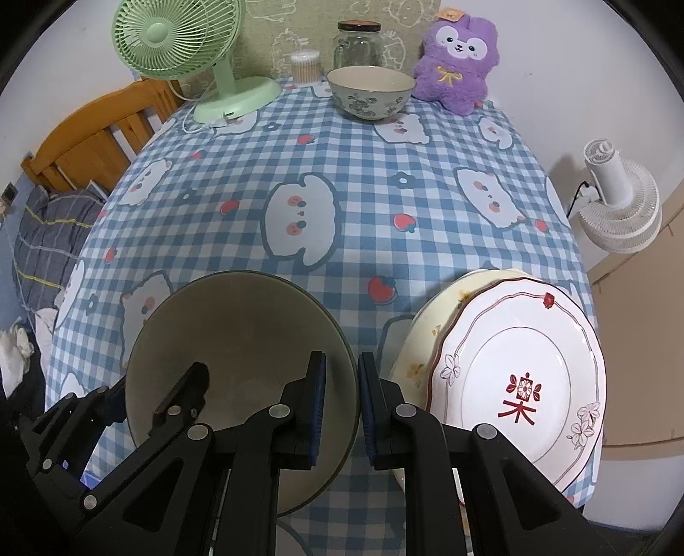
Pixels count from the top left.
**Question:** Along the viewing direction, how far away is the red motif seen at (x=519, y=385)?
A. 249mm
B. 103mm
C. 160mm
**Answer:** C

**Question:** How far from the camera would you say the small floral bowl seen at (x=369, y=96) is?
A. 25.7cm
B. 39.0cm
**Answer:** A

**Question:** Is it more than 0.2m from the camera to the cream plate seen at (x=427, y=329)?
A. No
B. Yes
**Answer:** A

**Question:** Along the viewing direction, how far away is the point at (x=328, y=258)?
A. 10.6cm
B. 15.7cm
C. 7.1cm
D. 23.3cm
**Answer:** D

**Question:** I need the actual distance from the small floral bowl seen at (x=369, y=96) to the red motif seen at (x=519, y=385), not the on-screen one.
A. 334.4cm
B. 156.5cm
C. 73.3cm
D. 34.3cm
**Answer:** D

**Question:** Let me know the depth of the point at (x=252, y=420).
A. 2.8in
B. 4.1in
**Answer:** A

